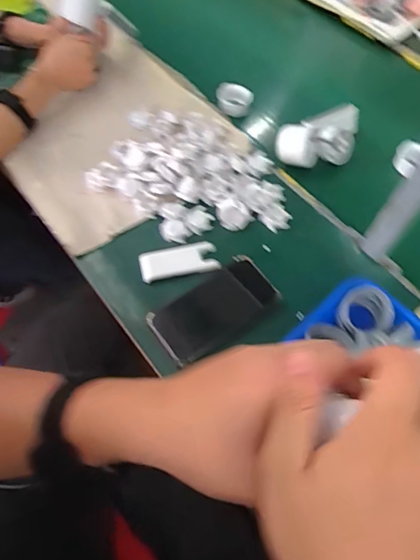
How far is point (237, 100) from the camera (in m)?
0.70
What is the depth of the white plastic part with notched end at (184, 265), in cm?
55.2
